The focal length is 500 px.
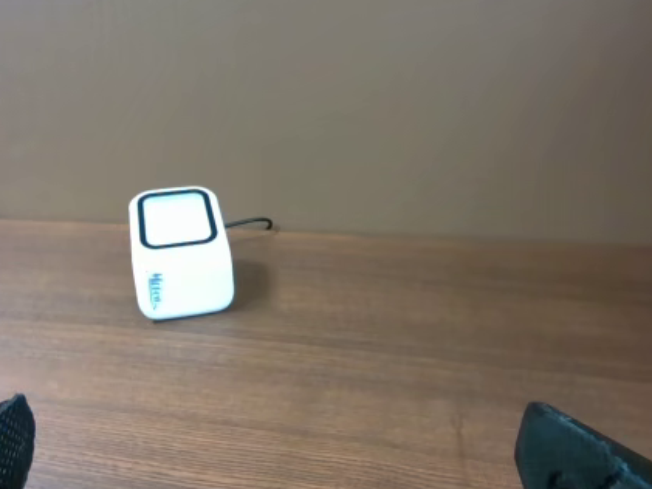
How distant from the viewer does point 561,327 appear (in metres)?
0.477

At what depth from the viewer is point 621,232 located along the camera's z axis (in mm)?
632

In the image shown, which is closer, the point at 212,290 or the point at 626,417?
the point at 626,417

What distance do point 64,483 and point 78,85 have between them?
0.470 meters

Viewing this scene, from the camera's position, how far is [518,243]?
2.081 ft

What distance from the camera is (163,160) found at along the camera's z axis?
2.042ft

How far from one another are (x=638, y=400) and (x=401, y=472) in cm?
19.9

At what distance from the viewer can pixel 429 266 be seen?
1.885 feet

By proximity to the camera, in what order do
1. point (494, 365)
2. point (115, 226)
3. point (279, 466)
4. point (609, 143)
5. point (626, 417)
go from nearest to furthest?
point (279, 466) < point (626, 417) < point (494, 365) < point (609, 143) < point (115, 226)

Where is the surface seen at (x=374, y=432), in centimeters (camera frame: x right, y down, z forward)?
(3.2, 13.0, 35.2)

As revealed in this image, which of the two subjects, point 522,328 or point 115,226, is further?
point 115,226

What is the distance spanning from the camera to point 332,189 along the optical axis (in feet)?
2.060

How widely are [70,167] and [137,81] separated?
0.157 meters

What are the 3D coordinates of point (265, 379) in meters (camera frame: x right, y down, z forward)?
(-0.049, 0.107, 0.396)

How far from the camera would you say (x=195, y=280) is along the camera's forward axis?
457mm

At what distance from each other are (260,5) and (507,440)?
0.473m

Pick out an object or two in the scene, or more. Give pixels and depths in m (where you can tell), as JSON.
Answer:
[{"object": "thin cable", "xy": [253, 220]}, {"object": "scanner", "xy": [180, 253], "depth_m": 0.453}]

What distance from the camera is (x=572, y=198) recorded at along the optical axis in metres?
0.617
